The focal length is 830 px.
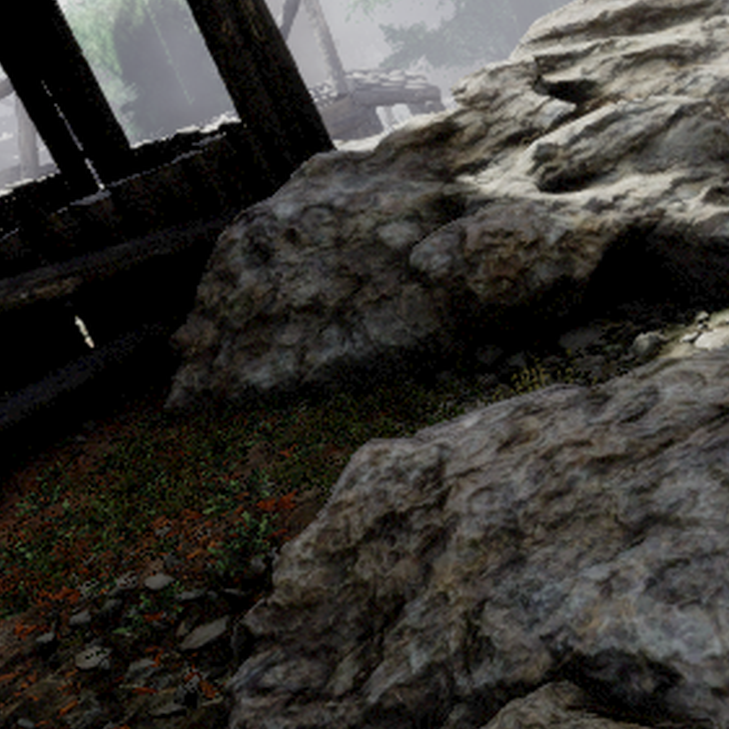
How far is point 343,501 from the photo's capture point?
2.22 metres

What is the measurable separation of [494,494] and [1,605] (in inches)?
109

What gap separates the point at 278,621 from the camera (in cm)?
208

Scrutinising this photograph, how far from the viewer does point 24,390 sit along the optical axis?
5.57 metres

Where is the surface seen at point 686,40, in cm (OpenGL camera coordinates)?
(211, 208, -543)

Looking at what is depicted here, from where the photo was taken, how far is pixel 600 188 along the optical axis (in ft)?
14.9

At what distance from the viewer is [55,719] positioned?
2.91 m

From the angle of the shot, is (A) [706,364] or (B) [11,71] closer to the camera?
(A) [706,364]

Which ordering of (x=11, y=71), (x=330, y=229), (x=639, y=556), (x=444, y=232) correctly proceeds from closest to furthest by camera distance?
(x=639, y=556)
(x=444, y=232)
(x=330, y=229)
(x=11, y=71)

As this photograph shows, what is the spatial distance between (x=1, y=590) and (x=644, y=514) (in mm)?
3238

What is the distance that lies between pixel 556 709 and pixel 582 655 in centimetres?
12

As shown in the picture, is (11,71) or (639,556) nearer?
(639,556)

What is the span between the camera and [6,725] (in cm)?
299

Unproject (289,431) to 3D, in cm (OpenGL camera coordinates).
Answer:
(-34, -35, -412)

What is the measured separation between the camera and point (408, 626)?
1801 millimetres

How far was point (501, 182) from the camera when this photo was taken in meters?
4.82

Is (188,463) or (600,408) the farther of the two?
(188,463)

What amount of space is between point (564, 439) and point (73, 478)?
358cm

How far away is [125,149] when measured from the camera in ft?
31.2

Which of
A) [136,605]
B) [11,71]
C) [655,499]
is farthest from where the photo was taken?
[11,71]

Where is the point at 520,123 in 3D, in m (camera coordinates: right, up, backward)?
(0.98, 1.44, -5.19)

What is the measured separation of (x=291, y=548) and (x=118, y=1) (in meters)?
40.9

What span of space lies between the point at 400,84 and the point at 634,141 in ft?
75.9
